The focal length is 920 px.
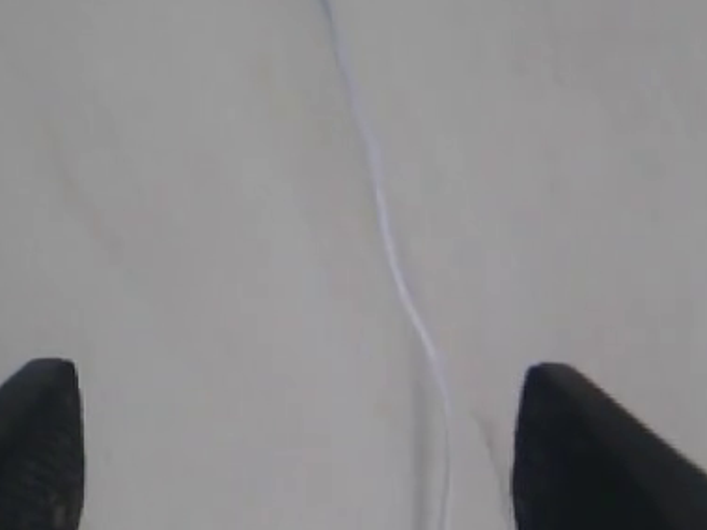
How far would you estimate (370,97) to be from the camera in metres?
0.203

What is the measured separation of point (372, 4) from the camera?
0.199 meters

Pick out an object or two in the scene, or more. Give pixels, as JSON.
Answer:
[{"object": "cable", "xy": [377, 211]}]

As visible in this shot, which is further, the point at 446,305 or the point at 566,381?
the point at 446,305

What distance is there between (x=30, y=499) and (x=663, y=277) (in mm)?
182

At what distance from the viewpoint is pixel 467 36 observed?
0.682 feet

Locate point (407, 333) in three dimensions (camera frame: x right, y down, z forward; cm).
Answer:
(1.3, 1.6, 21.9)

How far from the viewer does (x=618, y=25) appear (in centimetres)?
22.0

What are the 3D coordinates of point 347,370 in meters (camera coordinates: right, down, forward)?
(-0.001, 0.024, 0.215)

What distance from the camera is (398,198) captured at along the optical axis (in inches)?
8.29

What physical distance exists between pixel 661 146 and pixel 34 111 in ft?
0.489

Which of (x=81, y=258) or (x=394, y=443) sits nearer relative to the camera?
(x=81, y=258)

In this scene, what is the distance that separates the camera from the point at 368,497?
0.737 ft

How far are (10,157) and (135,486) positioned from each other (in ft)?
0.248

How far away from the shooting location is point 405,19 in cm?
20.2

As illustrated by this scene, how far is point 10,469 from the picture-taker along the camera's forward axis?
0.092 metres

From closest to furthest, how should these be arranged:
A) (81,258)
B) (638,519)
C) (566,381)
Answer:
(638,519) → (566,381) → (81,258)

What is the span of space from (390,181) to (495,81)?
0.034 metres
